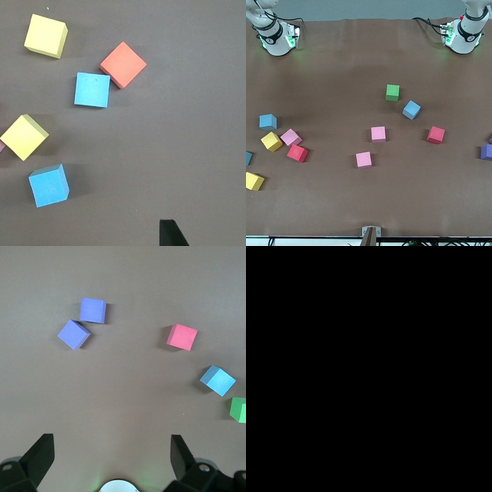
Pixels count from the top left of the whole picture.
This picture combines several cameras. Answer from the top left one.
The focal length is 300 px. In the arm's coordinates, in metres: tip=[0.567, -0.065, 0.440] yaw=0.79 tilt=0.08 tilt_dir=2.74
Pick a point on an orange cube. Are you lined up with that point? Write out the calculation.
Orange cube: at (122, 63)
Spot straight below the gripper: (91, 137)
Offset right in the image ≈ 0.061 m
Offset up in the image ≈ 0.142 m
Image right, in the arm's axes = (cos(yaw), sin(yaw)) = (cos(0.79), sin(0.79)) = (0.704, 0.710)
Image up, in the arm's axes = (-sin(yaw), cos(yaw)) = (-0.710, 0.704)
Move = offset right × image right + offset up × image up = 0.061 × (0.704, 0.710) + 0.142 × (-0.710, 0.704) = (-0.058, 0.143) m
New position = tip + move = (0.567, -0.065) + (-0.058, 0.143) = (0.509, 0.078) m
Distance to move = √((-0.058)² + 0.143²) = 0.154 m
Lined up (within 0.02 m)? 0.154 ≥ 0.02, so no
